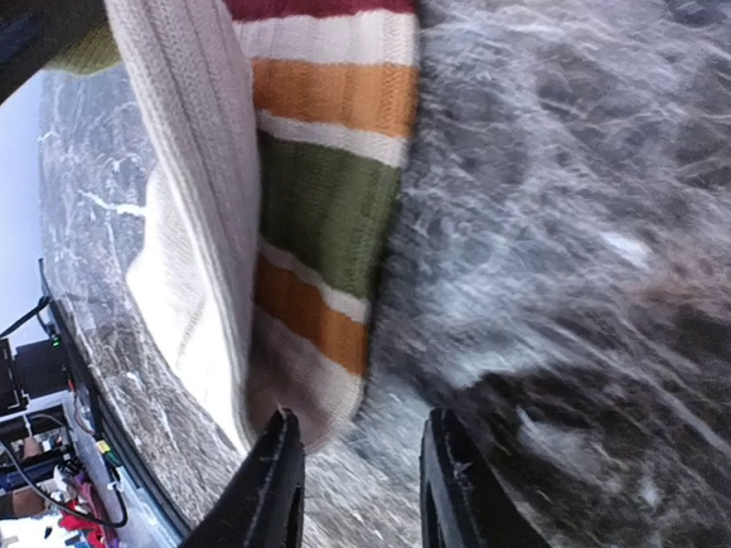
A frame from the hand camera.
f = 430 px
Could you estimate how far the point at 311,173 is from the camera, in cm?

10.2 cm

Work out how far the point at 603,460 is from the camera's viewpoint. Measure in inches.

2.8 in

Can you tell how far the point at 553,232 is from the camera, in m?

0.073 m

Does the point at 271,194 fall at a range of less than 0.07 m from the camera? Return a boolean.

False

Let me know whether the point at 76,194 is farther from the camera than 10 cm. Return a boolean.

True

